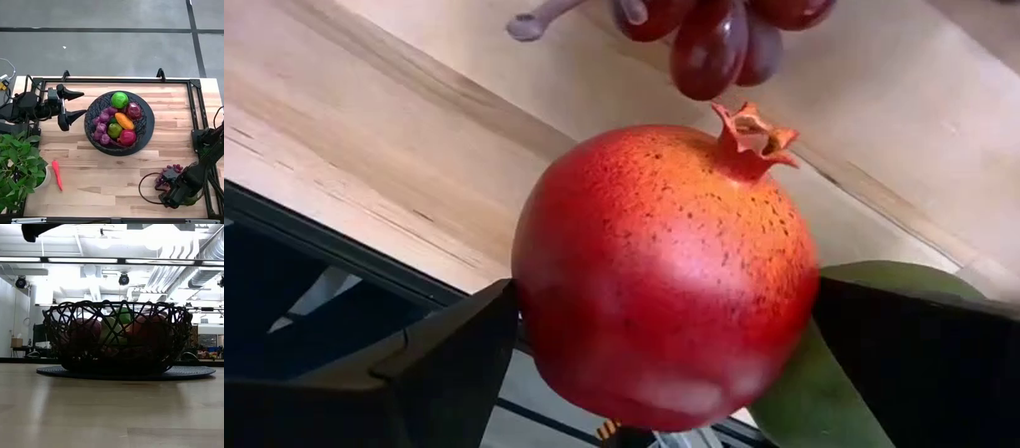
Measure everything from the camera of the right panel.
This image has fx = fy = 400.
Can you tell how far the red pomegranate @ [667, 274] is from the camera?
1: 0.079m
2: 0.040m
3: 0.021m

1

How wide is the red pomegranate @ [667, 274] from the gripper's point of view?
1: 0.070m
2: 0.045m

1

